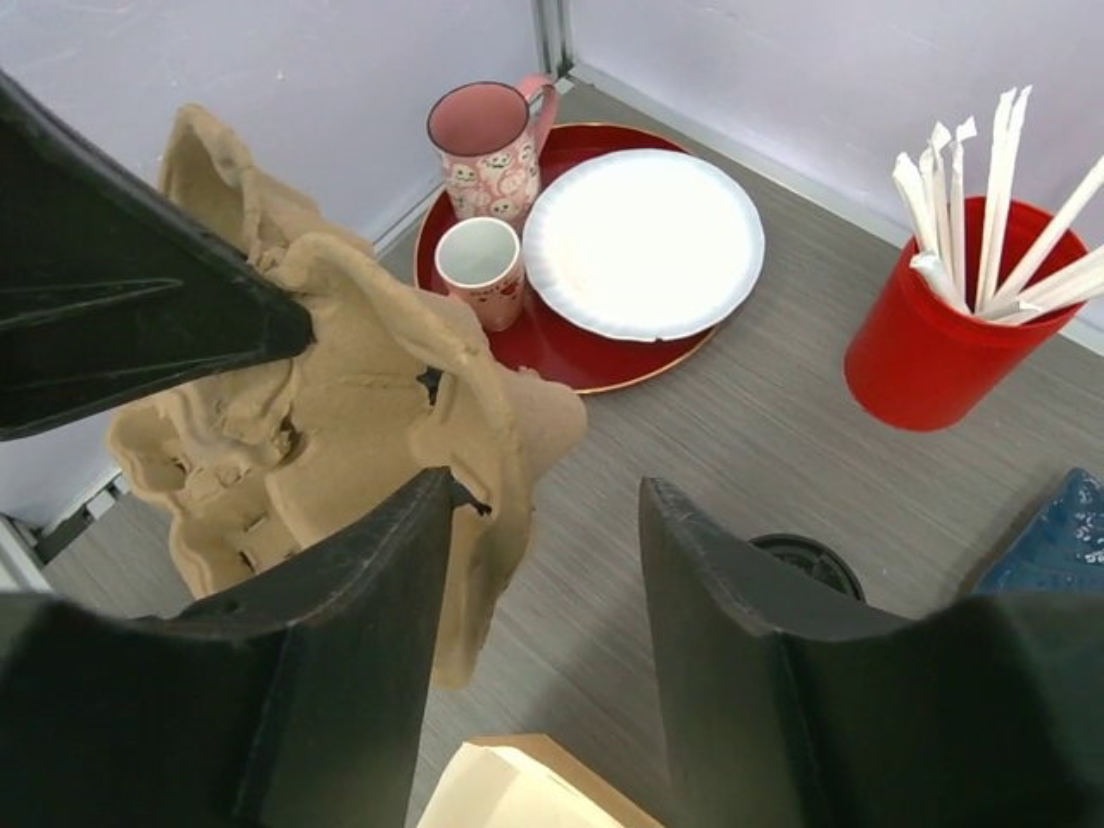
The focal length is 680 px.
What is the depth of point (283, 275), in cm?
16.9
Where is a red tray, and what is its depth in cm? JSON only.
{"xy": [570, 354], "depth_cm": 59.2}
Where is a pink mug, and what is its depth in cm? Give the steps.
Position in the image: (489, 142)
Edges: (429, 134), (539, 153)
Size in pixels = √((539 - 429)² + (153 - 134)²) = 112 px
Actual size ≈ 9.4 cm
Distance = focal length · actual size / size in pixels = 680 · 9.4 / 112 = 57.1 cm
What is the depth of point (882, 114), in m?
0.571
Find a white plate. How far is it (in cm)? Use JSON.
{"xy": [642, 245], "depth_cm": 60.7}
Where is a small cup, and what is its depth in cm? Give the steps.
Position in the image: (476, 257)
Edges: (450, 229), (522, 301)
Size in pixels = √((522 - 450)² + (301 - 229)²) = 102 px
Actual size ≈ 8.2 cm
Distance = focal length · actual size / size in pixels = 680 · 8.2 / 102 = 54.7 cm
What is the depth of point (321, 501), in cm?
19.6
